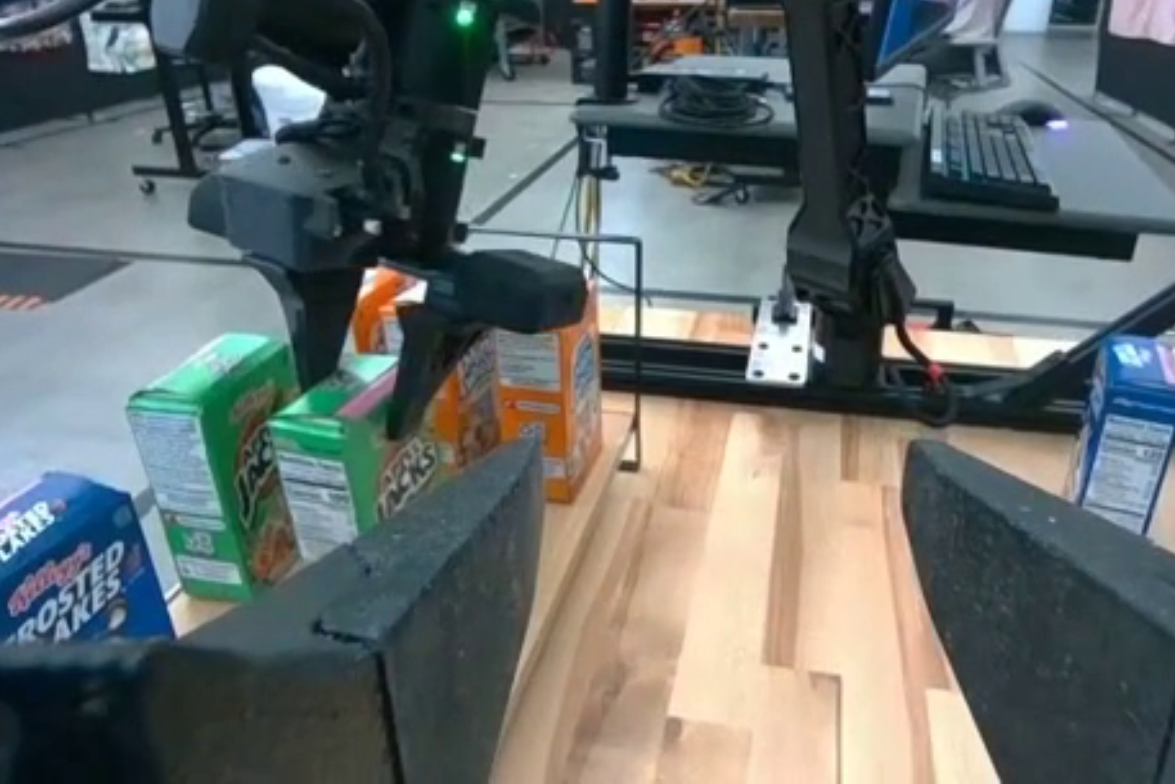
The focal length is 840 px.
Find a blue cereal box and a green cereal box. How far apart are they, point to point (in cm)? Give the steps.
Blue cereal box: at (34, 577), depth ≈ 29.1 cm
Green cereal box: at (199, 415), depth ≈ 38.4 cm
Gap in the image plane ≈ 4.9 cm
Depth gap = 38.4 - 29.1 = 9.3 cm
Total distance = √(gap in the image plane² + depth gap²) = √(4.9² + 9.3²) = 10.5 cm
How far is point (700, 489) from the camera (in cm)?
60.2
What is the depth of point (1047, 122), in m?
1.429
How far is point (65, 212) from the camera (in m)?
3.895
